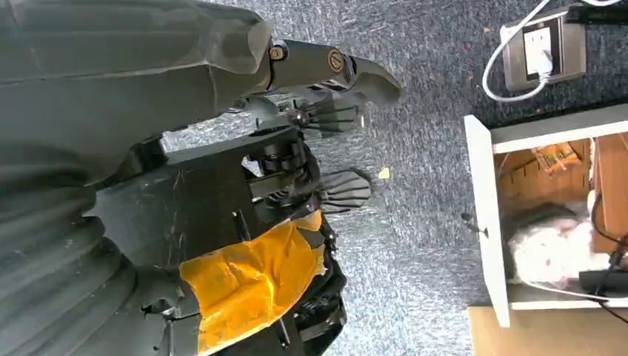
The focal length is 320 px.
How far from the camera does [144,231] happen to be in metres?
0.23

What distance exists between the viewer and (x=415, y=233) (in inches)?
36.80

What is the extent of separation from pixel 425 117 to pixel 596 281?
0.55 m

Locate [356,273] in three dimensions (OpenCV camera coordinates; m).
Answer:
(0.114, 0.292, 1.042)

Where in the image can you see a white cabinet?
(489, 223)

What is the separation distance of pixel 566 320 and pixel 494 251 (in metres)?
0.36

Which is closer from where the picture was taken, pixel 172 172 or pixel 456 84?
pixel 172 172

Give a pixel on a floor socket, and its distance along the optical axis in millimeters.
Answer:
(540, 44), 697 millimeters

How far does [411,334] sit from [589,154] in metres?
0.74

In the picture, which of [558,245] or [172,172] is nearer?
[172,172]

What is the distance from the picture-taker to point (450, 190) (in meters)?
0.86

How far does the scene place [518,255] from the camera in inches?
30.22

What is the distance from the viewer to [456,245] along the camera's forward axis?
91.6cm

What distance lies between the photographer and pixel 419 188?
884 mm

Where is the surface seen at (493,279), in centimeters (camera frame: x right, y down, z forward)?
(43.4, 24.2, 79.9)

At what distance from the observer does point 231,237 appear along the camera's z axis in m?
0.28

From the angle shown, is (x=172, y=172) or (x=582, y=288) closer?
(x=172, y=172)

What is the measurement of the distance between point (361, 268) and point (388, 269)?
0.278 ft

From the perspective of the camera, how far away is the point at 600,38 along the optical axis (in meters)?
0.67
